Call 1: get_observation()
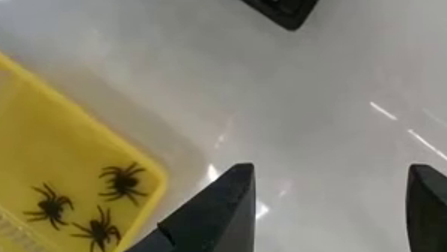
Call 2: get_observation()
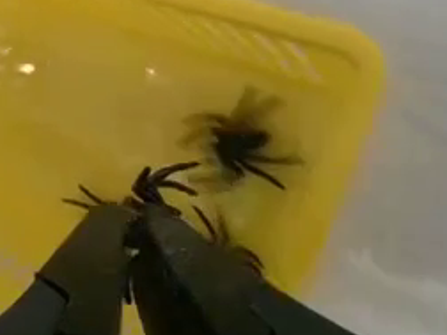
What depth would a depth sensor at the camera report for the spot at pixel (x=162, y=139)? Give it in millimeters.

181 millimeters

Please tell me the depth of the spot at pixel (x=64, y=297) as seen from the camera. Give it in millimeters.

68 millimeters

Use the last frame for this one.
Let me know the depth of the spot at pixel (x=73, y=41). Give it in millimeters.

188 millimeters

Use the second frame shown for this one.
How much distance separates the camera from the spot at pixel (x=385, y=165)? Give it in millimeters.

166 millimeters

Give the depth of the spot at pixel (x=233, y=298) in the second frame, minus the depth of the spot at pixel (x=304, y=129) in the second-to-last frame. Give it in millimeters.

-253 millimeters

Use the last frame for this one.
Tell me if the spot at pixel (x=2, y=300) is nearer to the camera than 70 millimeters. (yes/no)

no

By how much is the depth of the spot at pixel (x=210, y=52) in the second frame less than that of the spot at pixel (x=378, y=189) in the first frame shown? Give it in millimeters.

145 millimeters

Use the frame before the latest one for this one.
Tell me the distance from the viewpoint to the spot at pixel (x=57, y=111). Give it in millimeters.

353 millimeters

